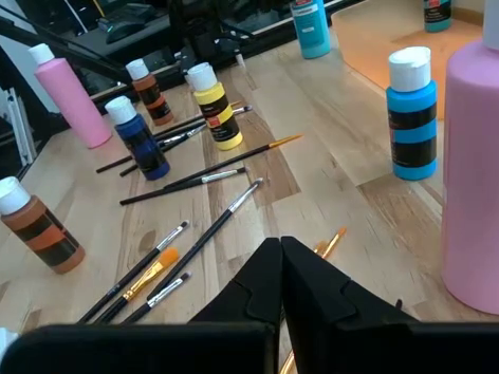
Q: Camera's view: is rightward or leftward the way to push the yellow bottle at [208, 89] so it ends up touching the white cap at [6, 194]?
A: leftward
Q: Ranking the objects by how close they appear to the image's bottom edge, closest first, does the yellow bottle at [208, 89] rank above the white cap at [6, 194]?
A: no
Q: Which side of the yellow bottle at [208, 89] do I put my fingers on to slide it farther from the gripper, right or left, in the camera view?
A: right
